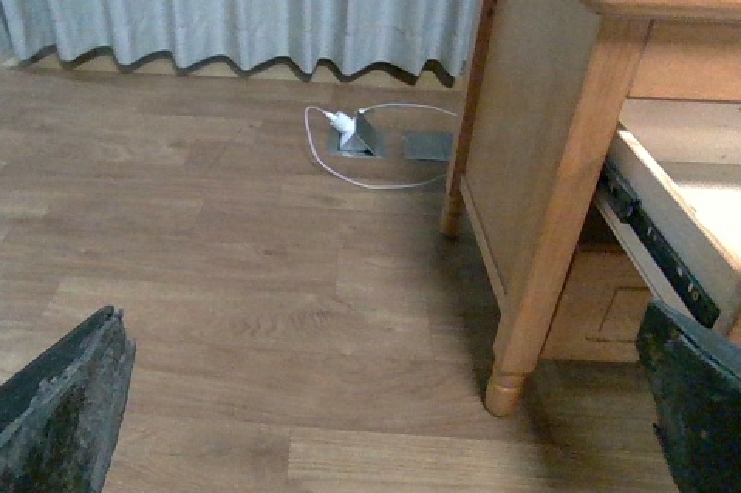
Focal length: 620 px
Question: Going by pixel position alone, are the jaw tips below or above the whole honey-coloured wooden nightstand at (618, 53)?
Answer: In the frame, the jaw tips are below the whole honey-coloured wooden nightstand at (618, 53).

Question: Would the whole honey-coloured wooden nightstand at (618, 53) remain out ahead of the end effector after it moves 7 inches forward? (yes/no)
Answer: yes

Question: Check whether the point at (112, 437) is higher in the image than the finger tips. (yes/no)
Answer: No.

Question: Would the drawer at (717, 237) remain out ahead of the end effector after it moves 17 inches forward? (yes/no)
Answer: no

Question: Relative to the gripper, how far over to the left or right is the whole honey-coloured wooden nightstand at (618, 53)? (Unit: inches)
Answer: 9 inches to the right to line up with the whole honey-coloured wooden nightstand at (618, 53).

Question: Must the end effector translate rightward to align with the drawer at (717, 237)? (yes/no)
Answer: yes

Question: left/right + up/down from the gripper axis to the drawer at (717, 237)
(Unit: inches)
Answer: To line the gripper up with the drawer at (717, 237) in its own frame, it should move 10 inches to the right and 6 inches down.

